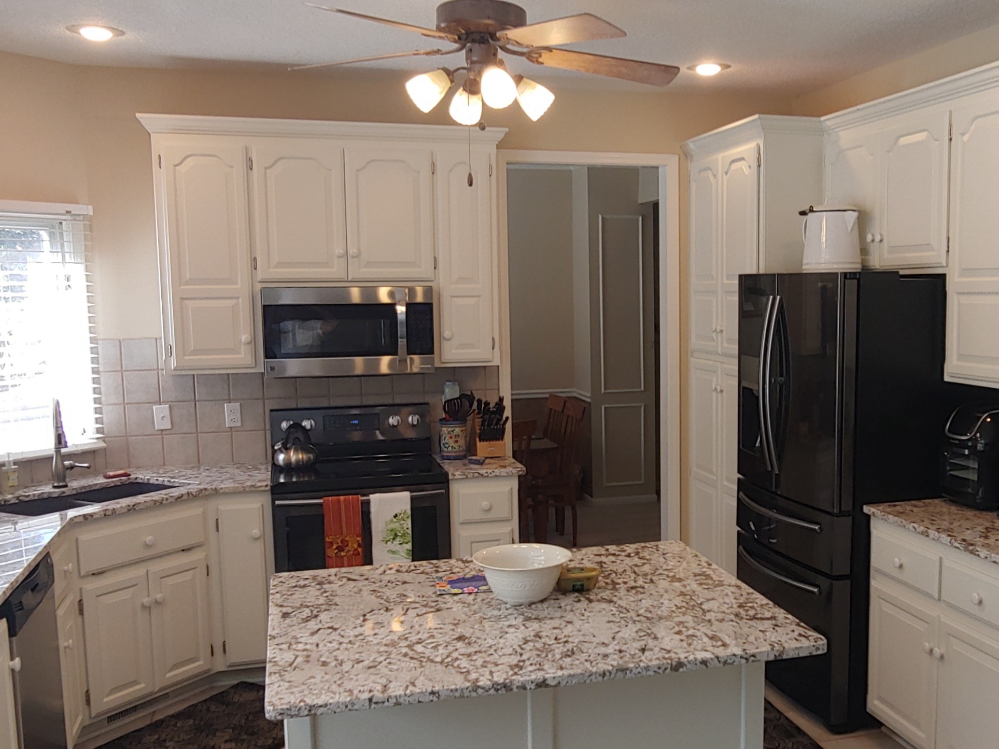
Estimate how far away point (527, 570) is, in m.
2.457
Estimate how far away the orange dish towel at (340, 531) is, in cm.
409.0
